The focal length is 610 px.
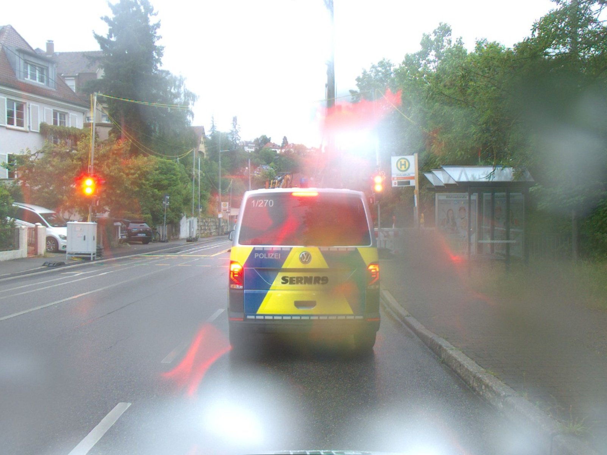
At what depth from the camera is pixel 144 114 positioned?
4830 centimetres

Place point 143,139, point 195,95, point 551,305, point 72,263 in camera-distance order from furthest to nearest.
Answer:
point 195,95 > point 143,139 > point 72,263 > point 551,305

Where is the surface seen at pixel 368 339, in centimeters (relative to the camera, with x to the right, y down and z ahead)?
(76, 124, 719)

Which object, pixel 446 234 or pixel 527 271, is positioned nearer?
pixel 527 271

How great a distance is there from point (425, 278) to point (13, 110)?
3158 cm

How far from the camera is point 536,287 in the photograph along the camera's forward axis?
12087 mm

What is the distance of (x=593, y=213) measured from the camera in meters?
18.0

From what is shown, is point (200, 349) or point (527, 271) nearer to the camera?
point (200, 349)

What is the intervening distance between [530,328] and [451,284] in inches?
226

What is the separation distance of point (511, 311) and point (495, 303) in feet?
3.53

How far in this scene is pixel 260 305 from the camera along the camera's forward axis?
277 inches

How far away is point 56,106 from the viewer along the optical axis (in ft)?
126

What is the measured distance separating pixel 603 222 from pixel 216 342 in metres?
13.9

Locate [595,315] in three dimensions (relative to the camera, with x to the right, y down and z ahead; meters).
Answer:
(4.57, 1.31, 9.68)

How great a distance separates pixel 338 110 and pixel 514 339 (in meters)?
51.5

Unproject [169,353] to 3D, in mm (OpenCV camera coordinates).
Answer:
(-1584, 1421, 7201)

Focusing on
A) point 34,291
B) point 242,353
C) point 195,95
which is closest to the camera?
point 242,353

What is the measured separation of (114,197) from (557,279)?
830 inches

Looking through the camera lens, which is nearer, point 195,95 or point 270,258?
point 270,258

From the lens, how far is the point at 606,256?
1856 cm

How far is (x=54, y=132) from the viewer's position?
37051 mm

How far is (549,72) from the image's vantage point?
491 inches

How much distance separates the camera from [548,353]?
22.1ft
